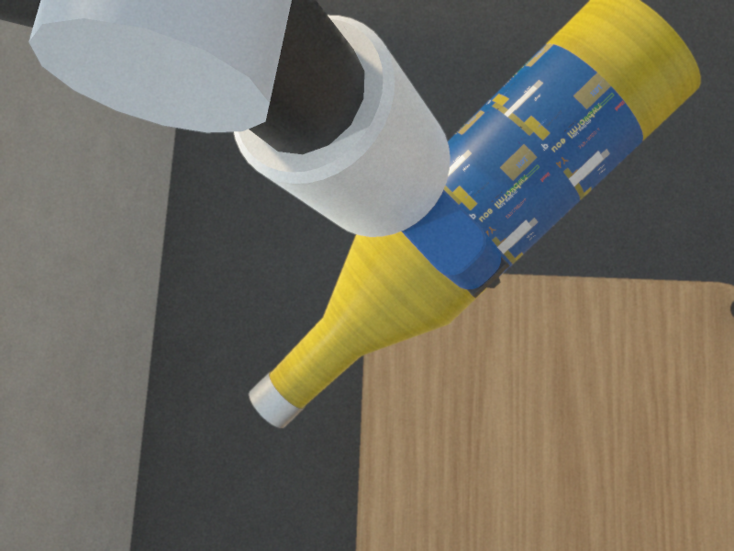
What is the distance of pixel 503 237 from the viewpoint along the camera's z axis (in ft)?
1.233

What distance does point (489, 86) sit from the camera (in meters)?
1.293

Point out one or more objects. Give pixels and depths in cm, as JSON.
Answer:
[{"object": "bottle", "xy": [502, 185], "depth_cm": 36.8}]

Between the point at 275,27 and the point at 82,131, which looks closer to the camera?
the point at 275,27

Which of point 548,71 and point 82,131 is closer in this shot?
point 548,71

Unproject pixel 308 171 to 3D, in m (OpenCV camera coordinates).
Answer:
(-0.019, -0.034, 0.235)

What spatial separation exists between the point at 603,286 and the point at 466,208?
43.8cm

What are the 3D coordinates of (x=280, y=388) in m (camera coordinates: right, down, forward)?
(-0.050, 0.066, 0.413)

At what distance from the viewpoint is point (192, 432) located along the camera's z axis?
46.43 inches

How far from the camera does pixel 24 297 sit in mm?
756

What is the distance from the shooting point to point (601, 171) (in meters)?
0.379

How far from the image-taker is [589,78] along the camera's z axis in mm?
360

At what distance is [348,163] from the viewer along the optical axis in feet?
0.765

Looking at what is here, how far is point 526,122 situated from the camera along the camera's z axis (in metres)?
0.366

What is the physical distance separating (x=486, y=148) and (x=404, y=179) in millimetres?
123

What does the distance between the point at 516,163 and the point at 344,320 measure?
12.7 centimetres

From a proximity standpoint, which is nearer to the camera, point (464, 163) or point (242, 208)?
point (464, 163)
